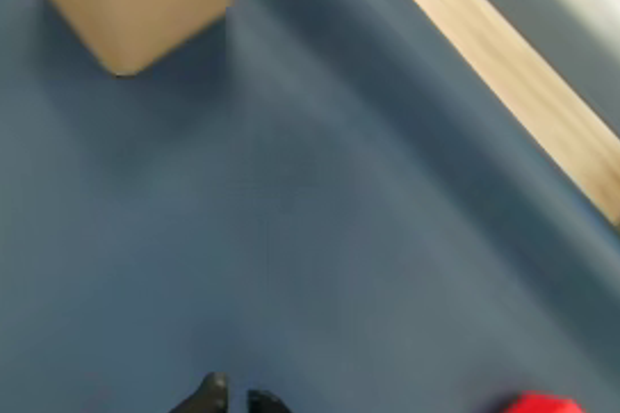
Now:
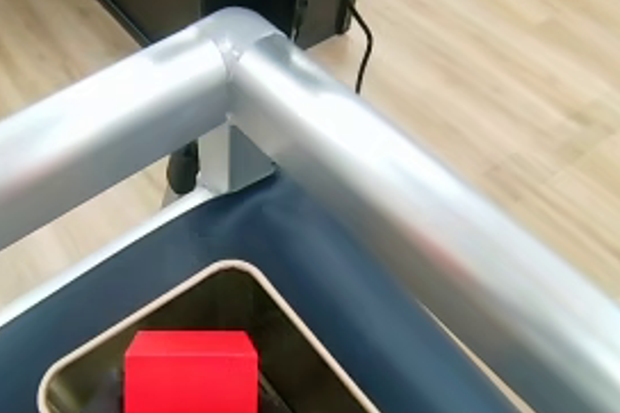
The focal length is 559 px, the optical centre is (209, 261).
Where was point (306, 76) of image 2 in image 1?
out of view
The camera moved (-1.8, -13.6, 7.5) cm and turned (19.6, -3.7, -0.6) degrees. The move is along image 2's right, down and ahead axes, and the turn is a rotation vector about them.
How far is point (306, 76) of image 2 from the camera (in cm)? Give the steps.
Match in image 1: out of view, so can't triangulate
Depth ≈ 18.9 cm
